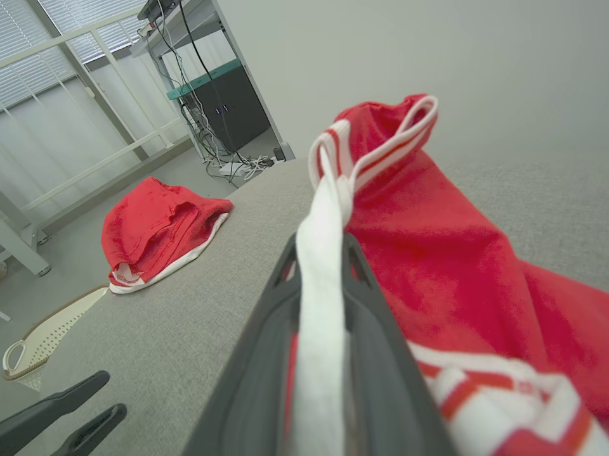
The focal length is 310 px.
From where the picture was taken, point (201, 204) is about 44.0 cm away.
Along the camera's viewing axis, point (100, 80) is 222.2 cm out.
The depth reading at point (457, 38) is 52.0 cm.
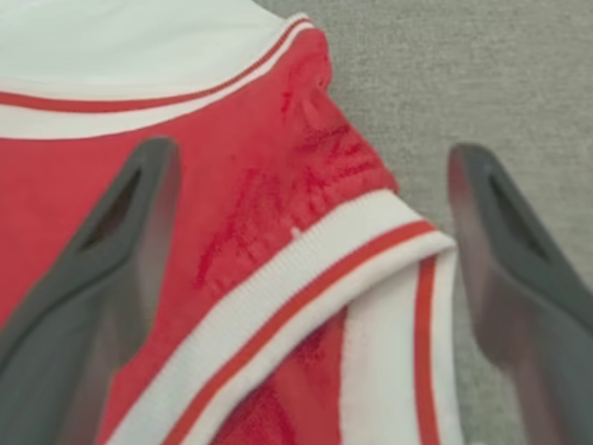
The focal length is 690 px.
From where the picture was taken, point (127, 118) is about 18.9 cm away.
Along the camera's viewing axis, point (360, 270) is 13.8 cm out.
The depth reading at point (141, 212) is 9.0 cm.
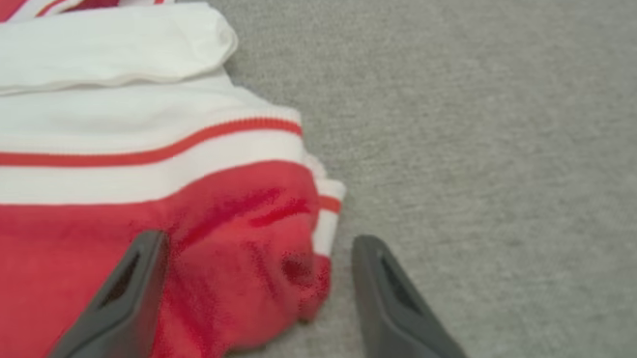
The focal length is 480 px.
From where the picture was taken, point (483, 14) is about 17.8 cm away.
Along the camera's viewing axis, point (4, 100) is 11.2 cm out.
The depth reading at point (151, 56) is 13.5 cm.
